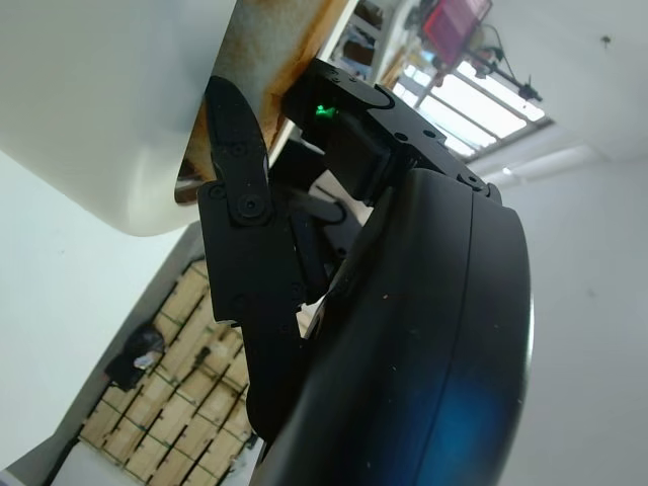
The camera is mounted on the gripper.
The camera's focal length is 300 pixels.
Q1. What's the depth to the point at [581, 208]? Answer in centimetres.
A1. about 284.3 centimetres

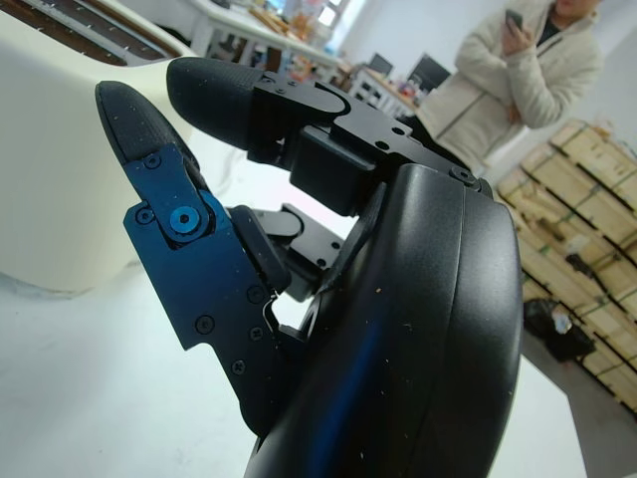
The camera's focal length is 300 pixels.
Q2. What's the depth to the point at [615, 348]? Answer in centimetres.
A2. about 173.0 centimetres

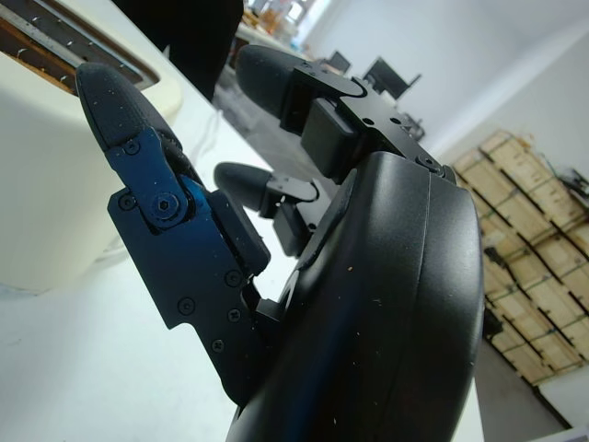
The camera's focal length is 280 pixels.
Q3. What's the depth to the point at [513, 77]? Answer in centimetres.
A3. about 217.2 centimetres

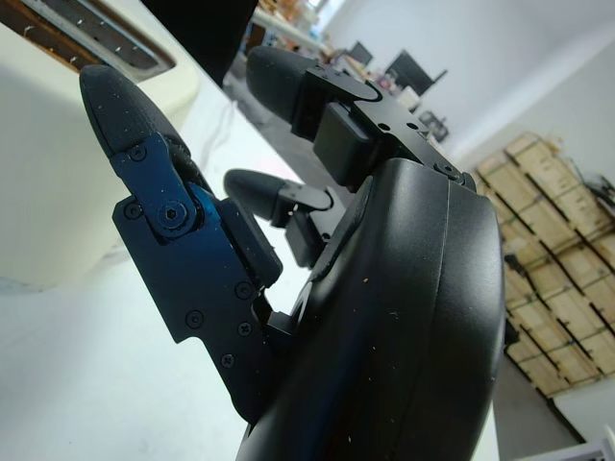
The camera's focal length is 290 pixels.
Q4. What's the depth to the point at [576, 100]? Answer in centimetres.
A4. about 186.3 centimetres

